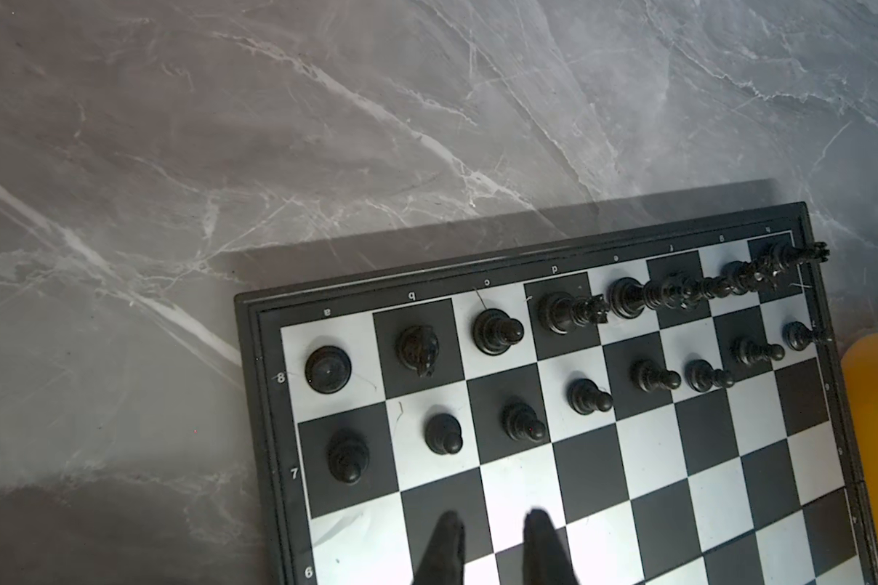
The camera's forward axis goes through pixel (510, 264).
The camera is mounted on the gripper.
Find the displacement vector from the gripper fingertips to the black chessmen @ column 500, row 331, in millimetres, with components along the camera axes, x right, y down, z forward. 3, -24, 107
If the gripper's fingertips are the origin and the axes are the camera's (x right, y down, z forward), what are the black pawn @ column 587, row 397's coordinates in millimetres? 43, 7, 128
